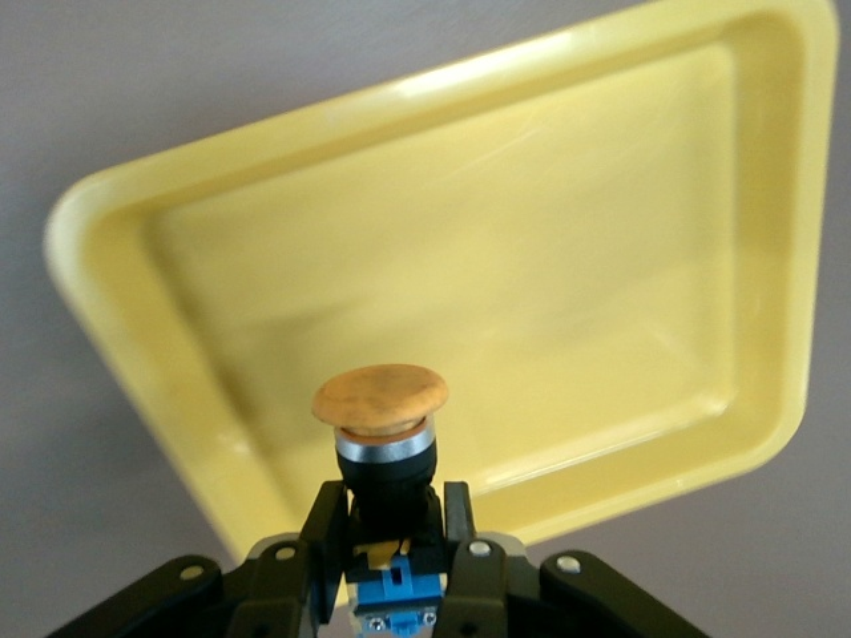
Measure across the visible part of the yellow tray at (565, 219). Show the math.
True size ≈ 33.2 cm
Edge pixels: (140, 409), (821, 203)
Apparent size = sqrt((821 - 140)^2 + (409 - 203)^2) = 711 px
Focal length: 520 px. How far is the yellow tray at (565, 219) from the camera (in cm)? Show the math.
Depth = focal length * true size / apparent size = 520 * 33.2 / 711 = 24.3 cm
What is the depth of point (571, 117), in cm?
23.5
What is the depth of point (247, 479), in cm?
27.8
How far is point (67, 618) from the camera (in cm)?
31.4
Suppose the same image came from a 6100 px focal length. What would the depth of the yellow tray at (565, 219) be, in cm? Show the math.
Depth = focal length * true size / apparent size = 6100 * 33.2 / 711 = 284.8 cm
